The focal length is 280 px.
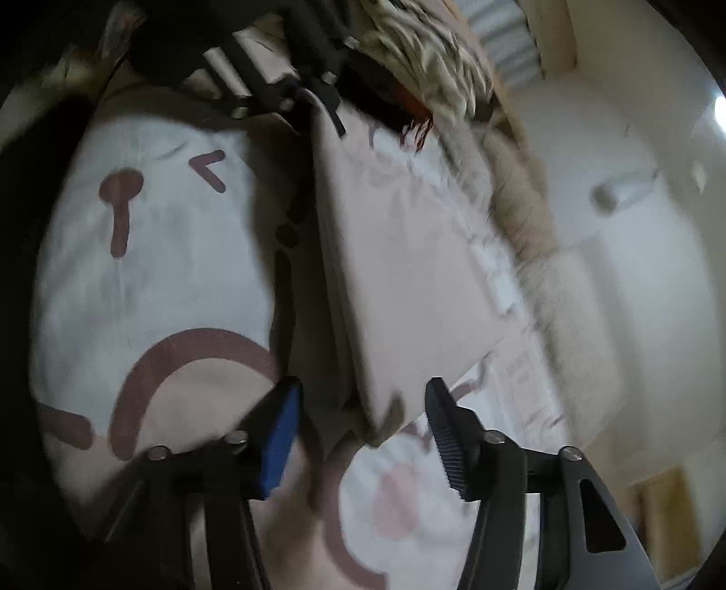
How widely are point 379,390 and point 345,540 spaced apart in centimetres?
7.3

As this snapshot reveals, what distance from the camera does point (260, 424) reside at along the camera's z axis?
7.8 cm

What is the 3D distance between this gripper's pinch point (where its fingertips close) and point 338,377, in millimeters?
16

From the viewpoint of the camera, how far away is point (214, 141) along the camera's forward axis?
116 mm

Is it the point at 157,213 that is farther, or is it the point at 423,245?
the point at 423,245

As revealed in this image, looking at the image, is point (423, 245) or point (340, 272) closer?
point (340, 272)

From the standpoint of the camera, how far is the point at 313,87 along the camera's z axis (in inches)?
4.96

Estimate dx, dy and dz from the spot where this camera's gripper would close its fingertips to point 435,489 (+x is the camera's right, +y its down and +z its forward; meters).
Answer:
(0.043, 0.078, 0.023)

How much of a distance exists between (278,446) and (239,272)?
7.3 cm

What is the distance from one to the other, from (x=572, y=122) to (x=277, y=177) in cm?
155.8

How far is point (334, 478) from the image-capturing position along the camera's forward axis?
0.349 ft

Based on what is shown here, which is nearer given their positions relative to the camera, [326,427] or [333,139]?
[326,427]

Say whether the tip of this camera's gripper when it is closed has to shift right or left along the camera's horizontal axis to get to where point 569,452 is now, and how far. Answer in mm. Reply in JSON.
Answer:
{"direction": "right", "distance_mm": 61}

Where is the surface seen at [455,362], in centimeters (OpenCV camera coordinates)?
(7.4, 4.2, 22.3)

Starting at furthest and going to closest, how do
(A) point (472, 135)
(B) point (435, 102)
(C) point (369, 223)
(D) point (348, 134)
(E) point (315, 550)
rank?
(A) point (472, 135)
(B) point (435, 102)
(D) point (348, 134)
(C) point (369, 223)
(E) point (315, 550)

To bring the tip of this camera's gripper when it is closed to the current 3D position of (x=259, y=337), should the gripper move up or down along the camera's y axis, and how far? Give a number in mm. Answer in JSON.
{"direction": "up", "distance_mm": 26}

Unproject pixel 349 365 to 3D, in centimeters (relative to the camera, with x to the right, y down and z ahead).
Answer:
(-0.8, 2.4, 12.4)

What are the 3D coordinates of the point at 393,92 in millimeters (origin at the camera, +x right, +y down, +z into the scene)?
(40, -327, 326)

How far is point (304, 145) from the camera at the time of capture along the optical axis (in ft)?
0.593

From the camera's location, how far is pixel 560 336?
0.688 meters

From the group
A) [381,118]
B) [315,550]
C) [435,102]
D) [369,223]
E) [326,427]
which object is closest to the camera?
[315,550]

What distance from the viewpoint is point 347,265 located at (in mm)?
123

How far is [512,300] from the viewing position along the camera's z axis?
578mm

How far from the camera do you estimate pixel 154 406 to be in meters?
0.067

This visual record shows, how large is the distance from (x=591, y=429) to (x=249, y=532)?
1.014 meters

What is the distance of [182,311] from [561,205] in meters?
1.442

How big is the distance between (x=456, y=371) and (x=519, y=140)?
1.379 meters
